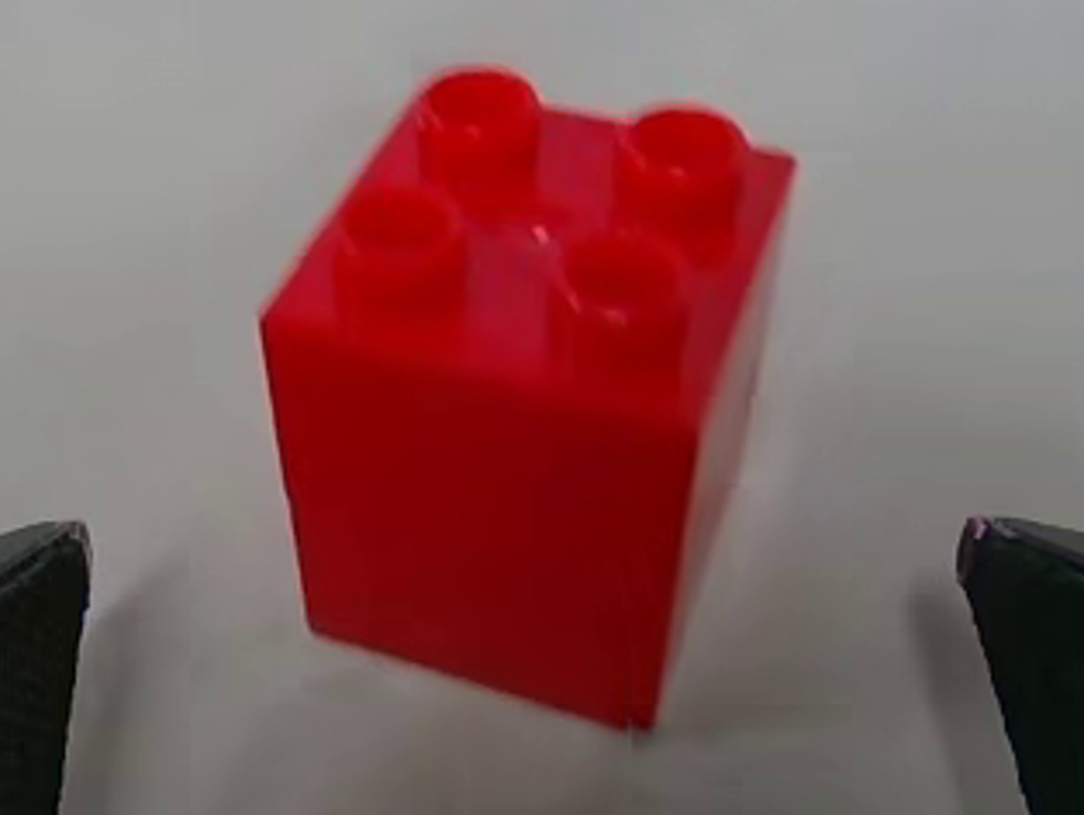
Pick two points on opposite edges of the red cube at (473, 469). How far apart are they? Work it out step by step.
Real size ≈ 4.5 cm
Opposite edges: (413, 662), (586, 116)
Apparent size = √((586 - 413)² + (662 - 116)²) = 573 px
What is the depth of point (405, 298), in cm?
9.0
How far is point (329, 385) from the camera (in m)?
0.094
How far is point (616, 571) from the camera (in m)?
0.095
